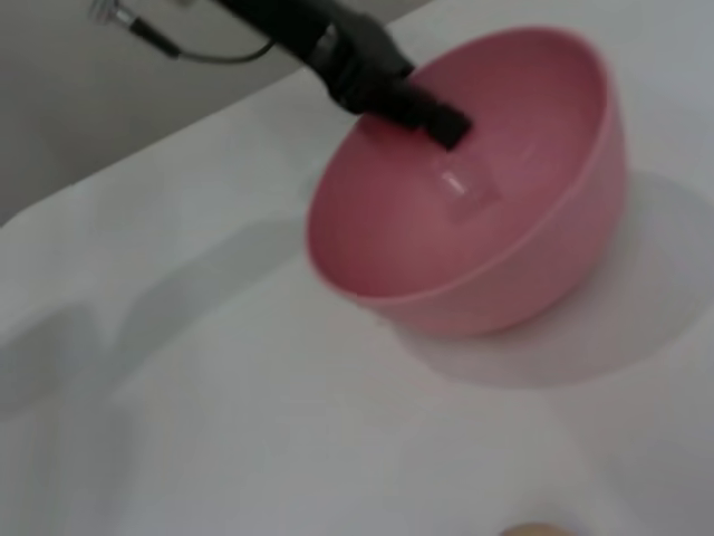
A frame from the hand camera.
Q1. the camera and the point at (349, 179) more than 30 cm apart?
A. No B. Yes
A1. B. Yes

